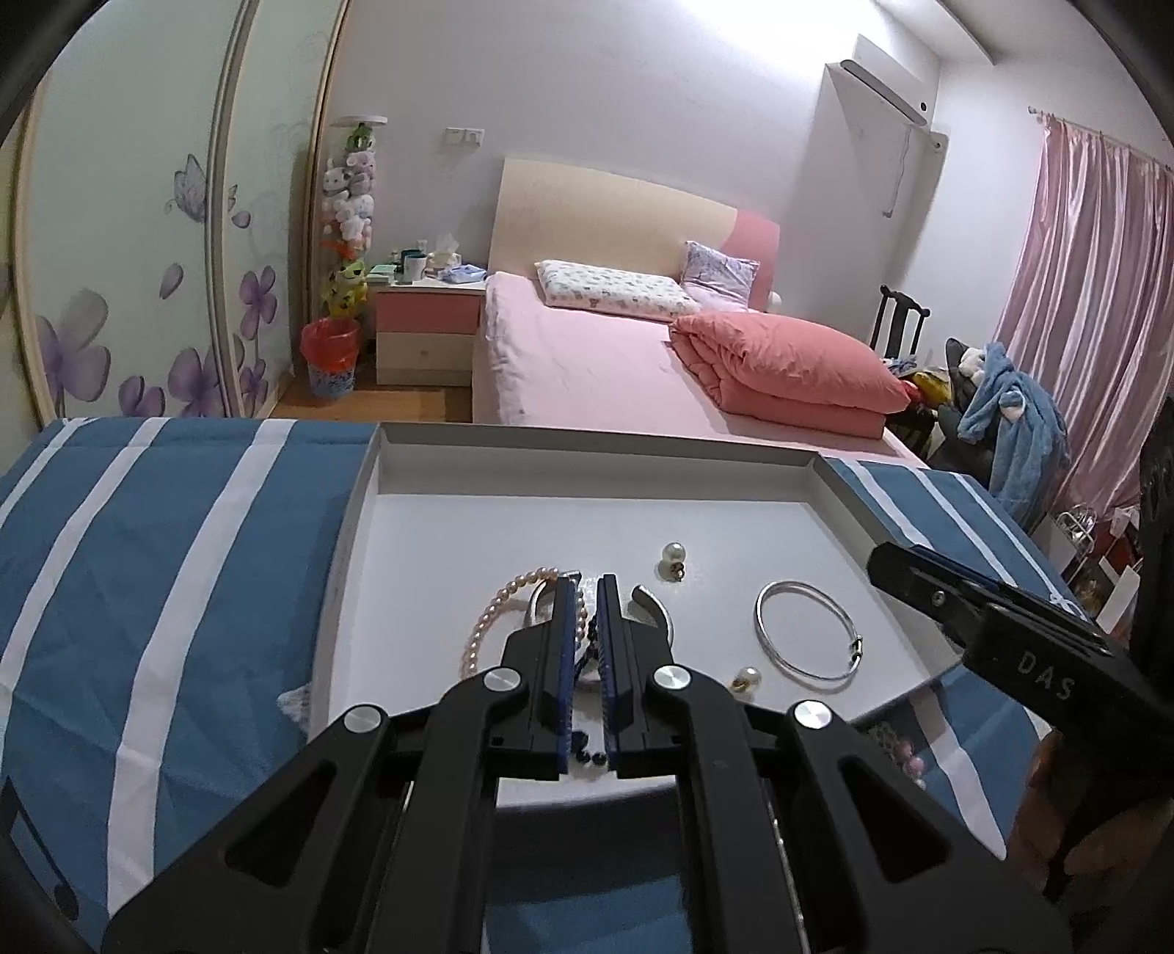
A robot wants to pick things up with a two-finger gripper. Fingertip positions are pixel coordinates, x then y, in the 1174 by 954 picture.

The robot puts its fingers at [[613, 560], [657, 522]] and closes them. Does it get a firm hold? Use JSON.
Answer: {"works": false, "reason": "misses"}

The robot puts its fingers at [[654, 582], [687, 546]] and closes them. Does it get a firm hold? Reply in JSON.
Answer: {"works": true}

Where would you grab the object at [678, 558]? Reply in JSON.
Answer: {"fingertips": [[655, 575], [688, 553]]}

